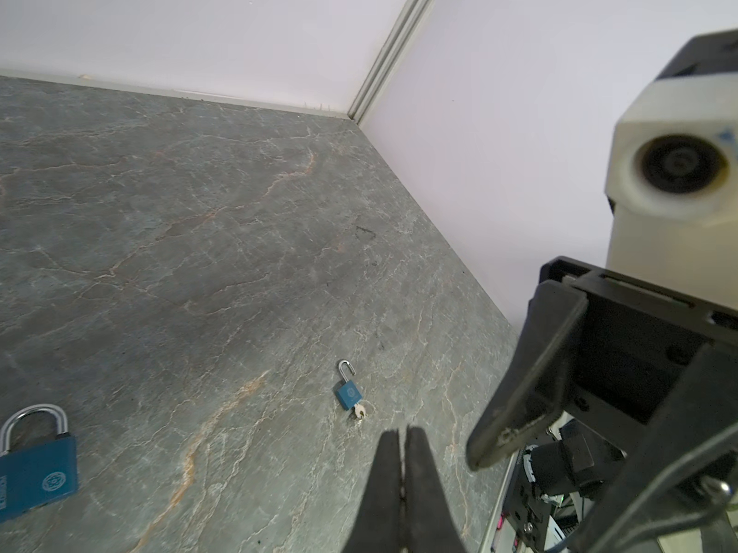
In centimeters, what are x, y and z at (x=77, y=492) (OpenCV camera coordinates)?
(-19.8, 13.8, 23.5)

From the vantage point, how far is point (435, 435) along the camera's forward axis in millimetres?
410

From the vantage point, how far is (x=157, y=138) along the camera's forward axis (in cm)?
43.0

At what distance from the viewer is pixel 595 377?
5.45 inches

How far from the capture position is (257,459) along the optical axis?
0.297 metres

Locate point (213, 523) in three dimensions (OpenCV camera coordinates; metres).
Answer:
(-0.121, 0.182, 0.259)

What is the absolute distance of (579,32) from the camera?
1.681 ft

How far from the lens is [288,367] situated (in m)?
0.358

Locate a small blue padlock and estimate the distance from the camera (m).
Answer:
[350,395], 0.366 m

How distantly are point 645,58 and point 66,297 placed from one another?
2.683 feet

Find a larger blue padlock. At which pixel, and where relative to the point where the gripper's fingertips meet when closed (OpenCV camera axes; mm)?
[32,478], offset (-219, 70, 125)

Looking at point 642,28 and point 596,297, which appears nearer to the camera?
point 596,297

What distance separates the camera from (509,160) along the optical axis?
62.5cm

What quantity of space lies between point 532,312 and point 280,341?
30.2 centimetres

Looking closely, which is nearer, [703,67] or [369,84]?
[703,67]

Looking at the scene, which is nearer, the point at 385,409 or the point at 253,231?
the point at 385,409

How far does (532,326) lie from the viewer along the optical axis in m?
0.123

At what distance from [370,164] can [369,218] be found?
179 millimetres

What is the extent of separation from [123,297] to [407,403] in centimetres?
33.0
